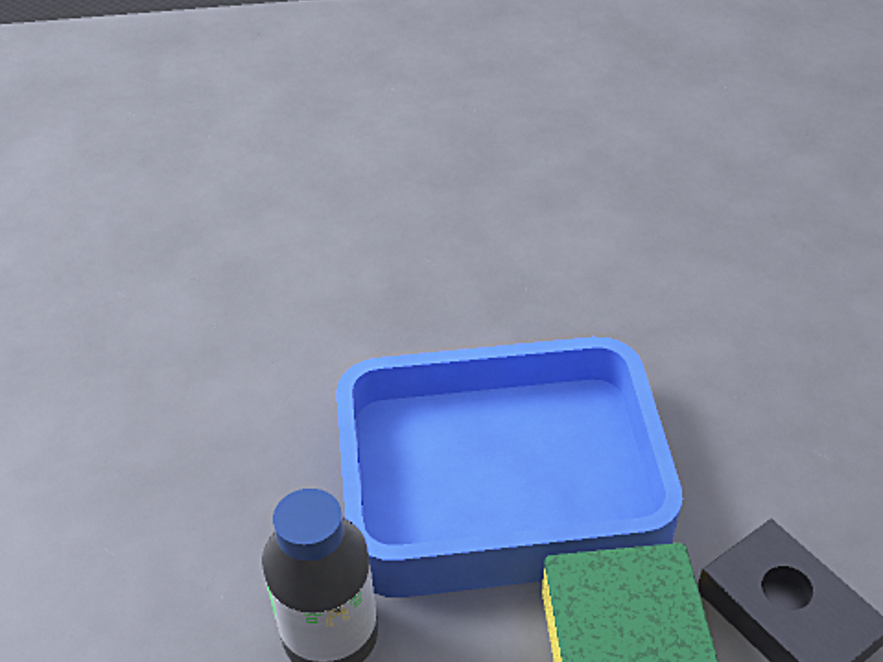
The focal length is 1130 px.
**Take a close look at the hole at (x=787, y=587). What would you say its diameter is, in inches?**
1.0

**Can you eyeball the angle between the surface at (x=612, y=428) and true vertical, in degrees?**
90

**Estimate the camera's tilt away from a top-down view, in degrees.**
44

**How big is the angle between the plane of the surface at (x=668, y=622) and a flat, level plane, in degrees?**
0

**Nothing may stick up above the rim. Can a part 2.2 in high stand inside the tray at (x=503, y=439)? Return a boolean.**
False

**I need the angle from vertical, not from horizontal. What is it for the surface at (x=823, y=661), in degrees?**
90

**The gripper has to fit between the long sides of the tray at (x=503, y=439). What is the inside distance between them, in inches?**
4.8

